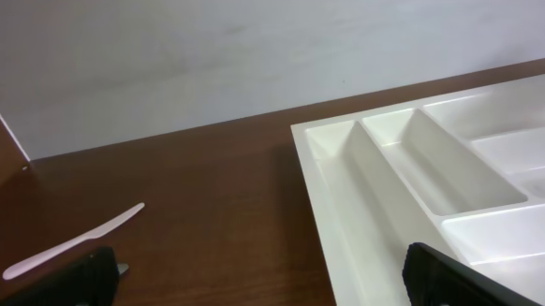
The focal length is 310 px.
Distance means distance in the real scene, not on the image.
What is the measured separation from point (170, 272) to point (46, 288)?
270mm

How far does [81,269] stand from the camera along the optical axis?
7.6cm

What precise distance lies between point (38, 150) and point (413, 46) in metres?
0.797

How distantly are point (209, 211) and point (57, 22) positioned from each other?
0.455 meters

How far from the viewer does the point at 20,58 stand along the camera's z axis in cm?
55.2

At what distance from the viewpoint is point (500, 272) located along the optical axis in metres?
0.251

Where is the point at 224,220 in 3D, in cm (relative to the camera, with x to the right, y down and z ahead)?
(-5.9, 8.2, 36.7)

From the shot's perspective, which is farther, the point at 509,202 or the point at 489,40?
the point at 489,40

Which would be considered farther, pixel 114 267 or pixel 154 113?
pixel 154 113

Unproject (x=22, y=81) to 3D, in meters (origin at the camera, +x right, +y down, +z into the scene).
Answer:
(-0.487, -0.139, 0.572)

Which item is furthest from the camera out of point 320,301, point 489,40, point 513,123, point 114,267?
point 489,40

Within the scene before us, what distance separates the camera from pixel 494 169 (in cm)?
28.2

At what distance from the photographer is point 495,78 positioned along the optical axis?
555 mm

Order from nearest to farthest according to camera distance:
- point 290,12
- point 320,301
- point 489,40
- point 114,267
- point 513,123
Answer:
1. point 114,267
2. point 320,301
3. point 513,123
4. point 290,12
5. point 489,40

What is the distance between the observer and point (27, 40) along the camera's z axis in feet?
1.767

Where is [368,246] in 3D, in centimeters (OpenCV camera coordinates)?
(9.2, 9.0, 29.4)

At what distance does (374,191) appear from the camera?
1.162 ft

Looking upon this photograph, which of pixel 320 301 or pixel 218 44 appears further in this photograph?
pixel 218 44

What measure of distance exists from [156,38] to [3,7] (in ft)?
0.876

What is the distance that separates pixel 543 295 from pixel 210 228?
305 millimetres

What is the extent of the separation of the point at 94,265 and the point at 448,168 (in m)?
0.364

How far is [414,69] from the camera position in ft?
1.932

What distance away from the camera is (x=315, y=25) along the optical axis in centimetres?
54.4
